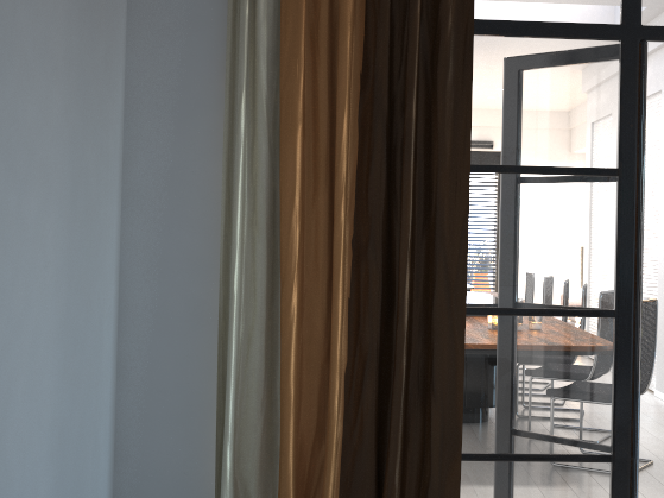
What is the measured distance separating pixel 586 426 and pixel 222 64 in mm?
1808

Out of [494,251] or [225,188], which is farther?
[494,251]

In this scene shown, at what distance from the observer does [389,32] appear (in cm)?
344

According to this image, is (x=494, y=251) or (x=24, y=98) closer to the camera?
(x=24, y=98)

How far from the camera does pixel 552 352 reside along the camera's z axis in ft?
12.3

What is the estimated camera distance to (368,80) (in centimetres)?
347

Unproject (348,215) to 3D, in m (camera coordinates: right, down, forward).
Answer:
(0.06, -0.11, 3.48)

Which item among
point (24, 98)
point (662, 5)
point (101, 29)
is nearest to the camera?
point (24, 98)

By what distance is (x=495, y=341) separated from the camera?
3765mm

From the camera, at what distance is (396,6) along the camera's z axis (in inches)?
137

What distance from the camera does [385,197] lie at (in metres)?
3.45

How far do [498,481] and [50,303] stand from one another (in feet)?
5.85

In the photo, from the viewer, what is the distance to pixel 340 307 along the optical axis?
3415 millimetres

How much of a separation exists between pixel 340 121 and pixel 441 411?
989 mm

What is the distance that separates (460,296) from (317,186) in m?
0.59

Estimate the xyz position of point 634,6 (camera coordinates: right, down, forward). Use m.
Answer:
(1.10, -0.88, 3.72)

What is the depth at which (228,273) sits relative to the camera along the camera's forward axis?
3.52 metres

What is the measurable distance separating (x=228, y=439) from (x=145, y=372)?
379 mm

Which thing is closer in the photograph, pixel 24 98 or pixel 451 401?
pixel 24 98

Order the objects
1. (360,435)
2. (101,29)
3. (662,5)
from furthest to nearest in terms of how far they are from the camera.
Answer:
(662,5), (360,435), (101,29)

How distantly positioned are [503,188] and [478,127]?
0.78 ft

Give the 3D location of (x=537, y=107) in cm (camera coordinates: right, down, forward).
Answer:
(74, -51, 375)

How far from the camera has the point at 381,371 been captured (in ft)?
11.4
